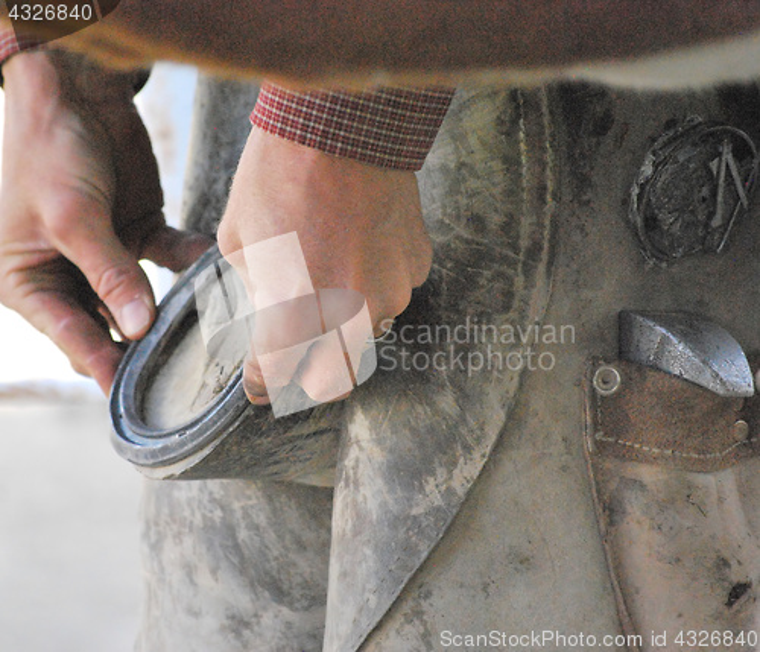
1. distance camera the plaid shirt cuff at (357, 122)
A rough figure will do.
approximately 28 in
